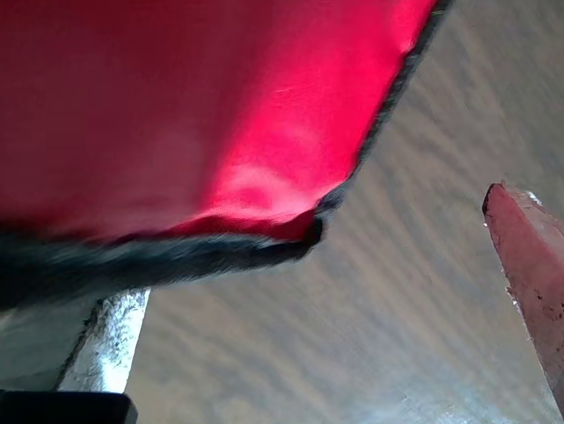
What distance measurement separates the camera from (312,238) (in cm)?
18.3

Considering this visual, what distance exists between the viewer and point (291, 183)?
17.2 cm

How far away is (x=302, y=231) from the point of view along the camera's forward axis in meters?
0.181

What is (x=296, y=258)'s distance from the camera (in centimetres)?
18.4

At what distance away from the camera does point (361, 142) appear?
17.5 cm

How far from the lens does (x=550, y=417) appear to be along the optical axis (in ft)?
0.785
